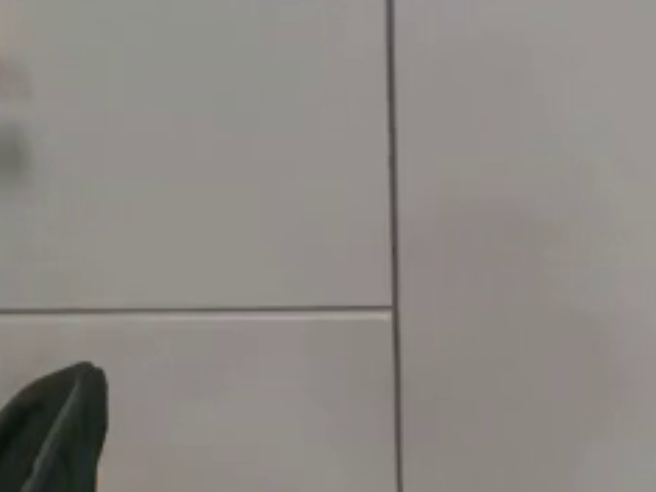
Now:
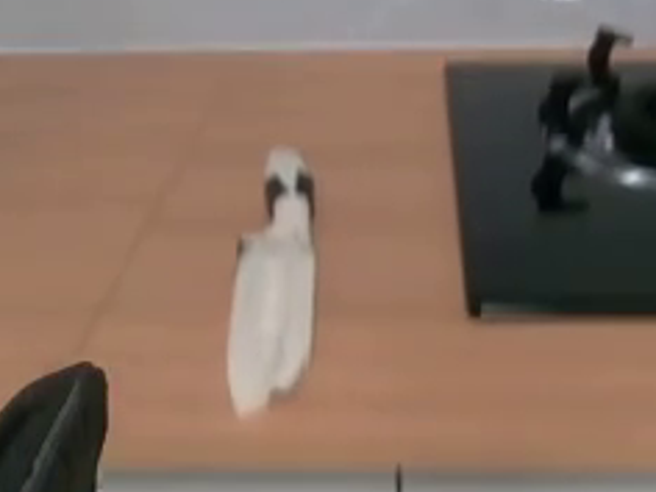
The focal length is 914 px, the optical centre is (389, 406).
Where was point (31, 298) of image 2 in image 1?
out of view
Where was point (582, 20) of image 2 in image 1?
out of view
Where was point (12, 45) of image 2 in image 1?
out of view
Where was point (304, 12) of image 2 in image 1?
out of view
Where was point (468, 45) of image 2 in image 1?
out of view
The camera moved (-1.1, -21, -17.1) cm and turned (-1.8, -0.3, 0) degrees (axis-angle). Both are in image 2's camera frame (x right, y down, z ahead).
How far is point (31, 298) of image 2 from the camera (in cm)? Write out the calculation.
Match in image 1: out of view, so can't triangulate
Depth ≈ 51.4 cm
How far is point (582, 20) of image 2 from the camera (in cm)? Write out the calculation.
Match in image 1: out of view, so can't triangulate
Depth ≈ 84.4 cm
